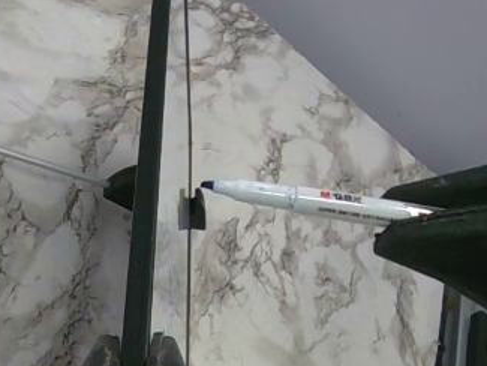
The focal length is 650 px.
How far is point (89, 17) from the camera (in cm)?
51.9
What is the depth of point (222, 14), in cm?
64.3
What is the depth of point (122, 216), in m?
0.42
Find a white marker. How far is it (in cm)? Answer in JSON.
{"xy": [315, 201], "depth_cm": 23.0}
